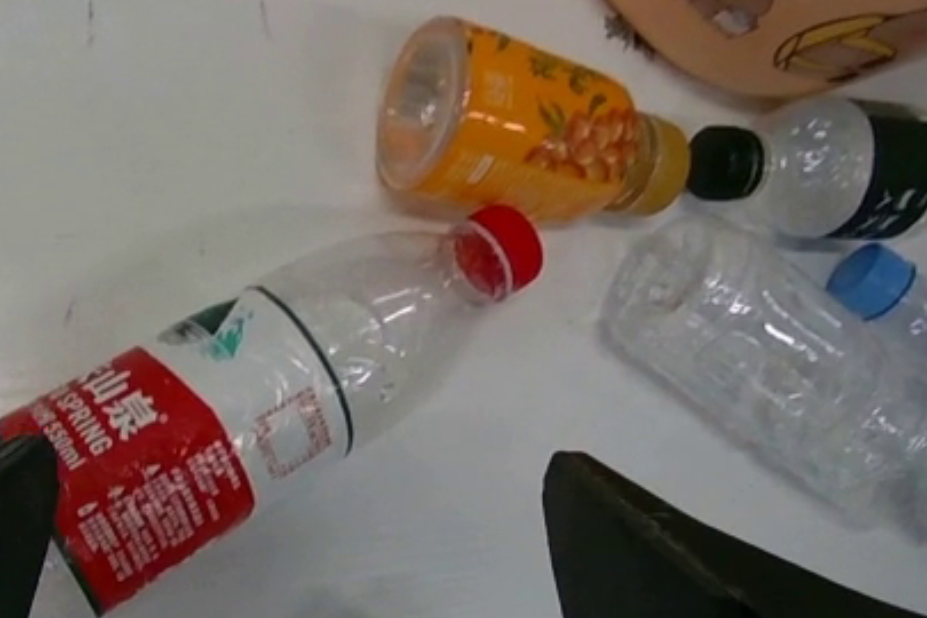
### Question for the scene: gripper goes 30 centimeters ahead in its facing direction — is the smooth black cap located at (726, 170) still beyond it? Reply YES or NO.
NO.

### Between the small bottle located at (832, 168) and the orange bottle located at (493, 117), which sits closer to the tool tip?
The orange bottle.

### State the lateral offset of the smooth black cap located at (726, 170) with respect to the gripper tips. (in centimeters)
Right by 16.8 centimeters.

